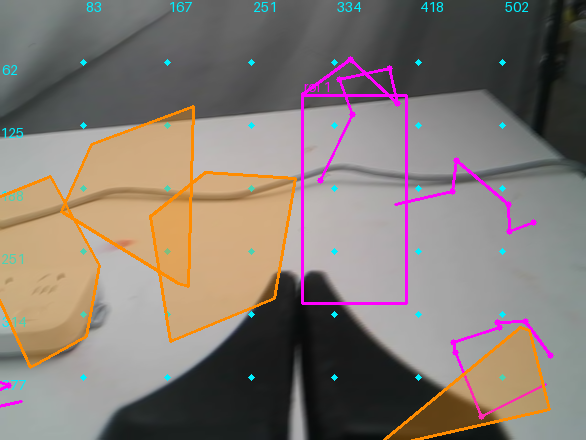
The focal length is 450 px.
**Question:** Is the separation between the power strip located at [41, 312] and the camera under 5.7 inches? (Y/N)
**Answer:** N

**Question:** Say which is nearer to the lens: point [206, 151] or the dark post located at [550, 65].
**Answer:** point [206, 151]

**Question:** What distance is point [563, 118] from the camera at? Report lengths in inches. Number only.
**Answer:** 37.4

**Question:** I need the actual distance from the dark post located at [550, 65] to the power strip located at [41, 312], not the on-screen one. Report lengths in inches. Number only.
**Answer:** 37.6

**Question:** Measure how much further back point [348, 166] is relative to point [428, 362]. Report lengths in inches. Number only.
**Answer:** 8.0

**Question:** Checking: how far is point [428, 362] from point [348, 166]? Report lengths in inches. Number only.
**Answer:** 9.9

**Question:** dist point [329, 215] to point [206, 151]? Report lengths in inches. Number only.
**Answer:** 8.5

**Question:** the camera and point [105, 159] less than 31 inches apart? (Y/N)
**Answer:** Y

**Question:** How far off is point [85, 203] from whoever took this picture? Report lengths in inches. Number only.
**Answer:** 19.8

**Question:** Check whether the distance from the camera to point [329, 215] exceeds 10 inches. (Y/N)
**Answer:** Y

